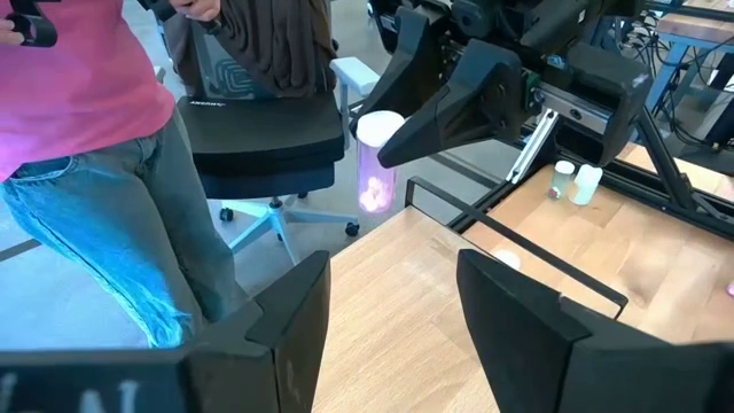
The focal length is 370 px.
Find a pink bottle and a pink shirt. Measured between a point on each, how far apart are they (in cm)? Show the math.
Pink bottle: at (379, 125), depth ~ 20.1 cm
Pink shirt: at (85, 101), depth ~ 61.5 cm
Offset in the image plane ~ 49.7 cm
Depth offset = 61.5 - 20.1 = 41.4 cm
Straight-line distance = sqrt(offset in the image plane**2 + depth offset**2) = sqrt(49.7**2 + 41.4**2) = 64.7 cm
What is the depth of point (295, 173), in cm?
117.7
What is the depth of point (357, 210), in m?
1.815
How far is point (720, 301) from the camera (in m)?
0.462
